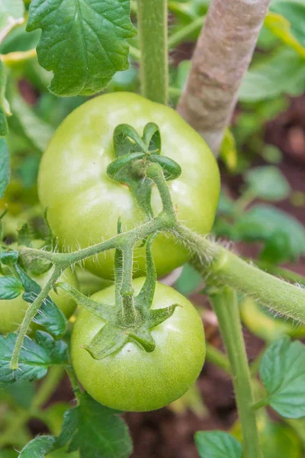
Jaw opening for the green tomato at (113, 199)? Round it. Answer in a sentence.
I'd put it at 7 cm.
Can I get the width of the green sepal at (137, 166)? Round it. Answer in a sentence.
My estimate is 3 cm.
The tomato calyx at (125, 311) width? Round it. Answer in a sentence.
I'd estimate 5 cm.
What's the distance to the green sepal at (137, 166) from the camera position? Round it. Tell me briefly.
Looks like 34 cm.
